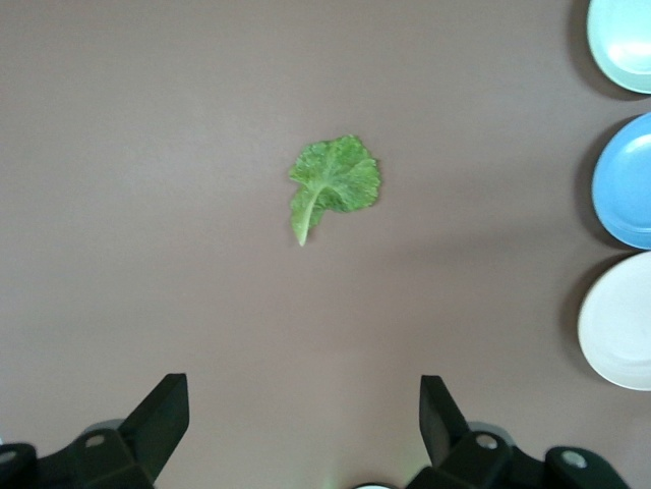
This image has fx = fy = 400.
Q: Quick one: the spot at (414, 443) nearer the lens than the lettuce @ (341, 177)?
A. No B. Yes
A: A
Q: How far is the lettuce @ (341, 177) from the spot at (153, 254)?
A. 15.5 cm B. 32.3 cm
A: B
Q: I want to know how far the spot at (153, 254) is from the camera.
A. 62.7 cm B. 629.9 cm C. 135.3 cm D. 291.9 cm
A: A
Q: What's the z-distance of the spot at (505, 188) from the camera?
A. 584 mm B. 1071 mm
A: A
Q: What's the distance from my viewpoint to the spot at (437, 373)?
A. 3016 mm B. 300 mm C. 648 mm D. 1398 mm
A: C
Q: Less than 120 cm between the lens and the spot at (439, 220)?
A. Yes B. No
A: A
